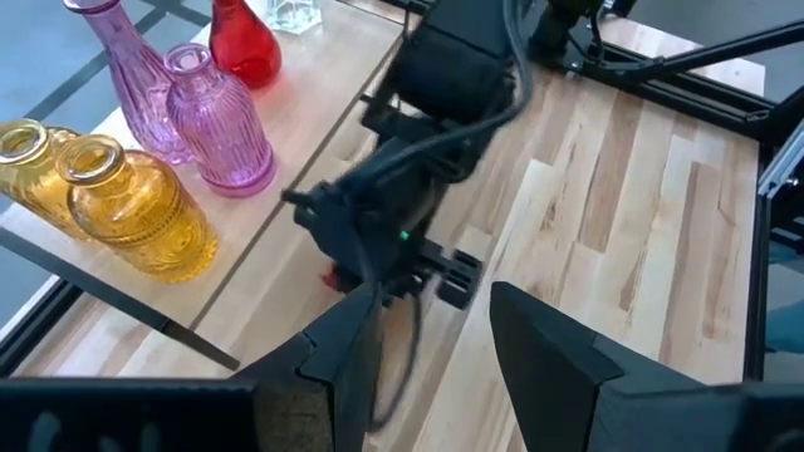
Assuming identical actual sizes, which would cover fewer pixels: the yellow vase seen at 132,206 or the red vase seen at 246,54?
the red vase
Turning the photo upside down by spinning it 180 degrees, on which side would the yellow vase seen at 132,206 appear, left or right?
right
To make the centring error on the red vase seen at 246,54 worse, should the camera be rotated right or left?
right
